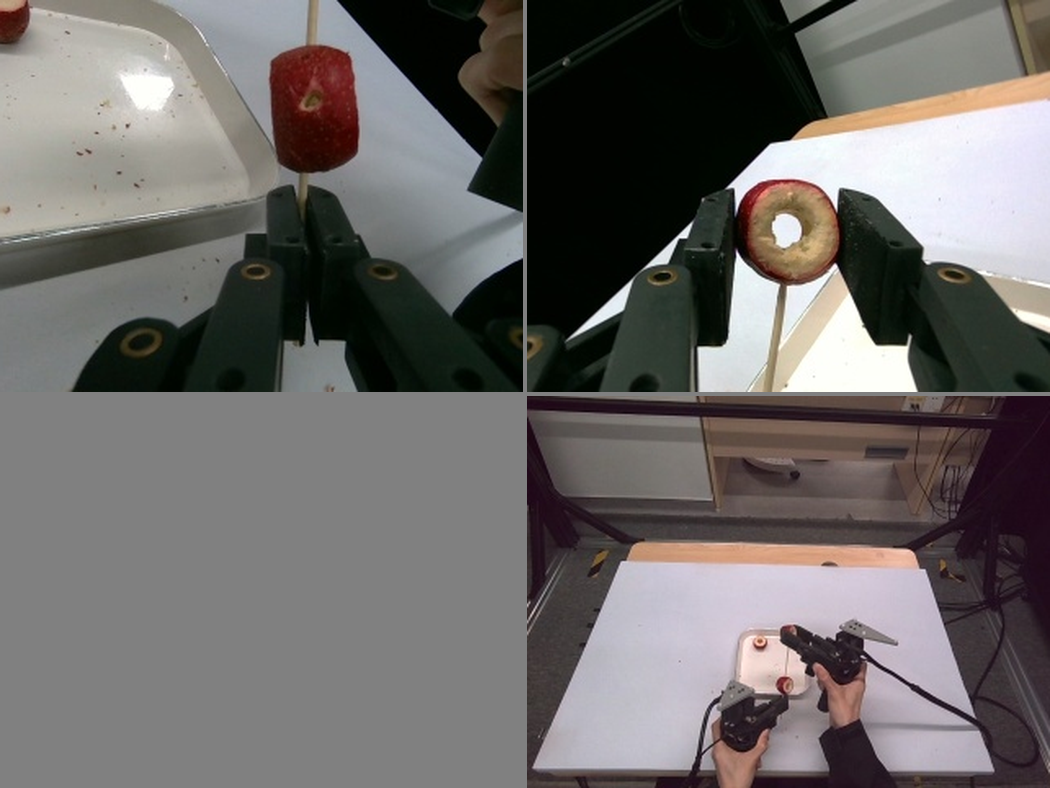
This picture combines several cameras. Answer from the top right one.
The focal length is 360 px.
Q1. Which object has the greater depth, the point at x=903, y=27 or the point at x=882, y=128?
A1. point at x=903, y=27

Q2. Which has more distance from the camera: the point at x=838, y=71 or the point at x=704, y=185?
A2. point at x=838, y=71

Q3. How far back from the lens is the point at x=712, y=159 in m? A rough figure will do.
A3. 1.3

